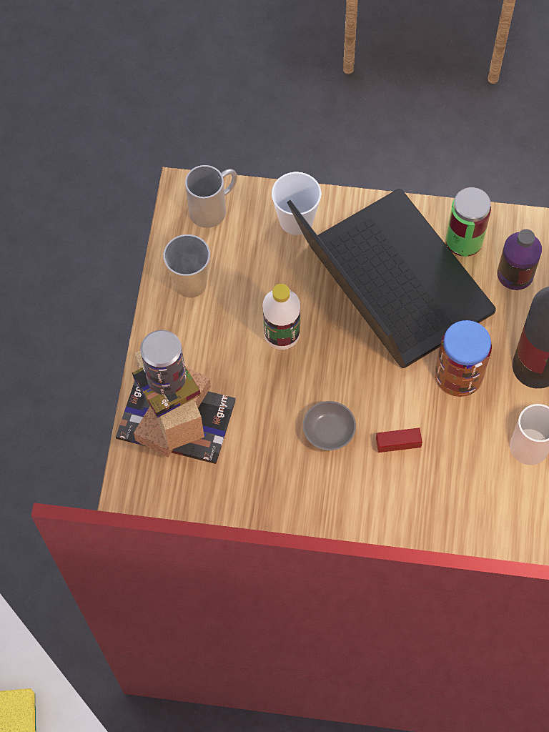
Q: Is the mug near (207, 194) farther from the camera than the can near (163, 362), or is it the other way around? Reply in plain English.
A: That would be the mug.
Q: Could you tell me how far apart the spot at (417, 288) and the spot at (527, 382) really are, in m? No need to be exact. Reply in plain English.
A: I get 0.3 metres.
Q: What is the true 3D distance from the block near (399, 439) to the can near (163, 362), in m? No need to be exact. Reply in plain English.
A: Roughly 0.5 metres in a straight line.
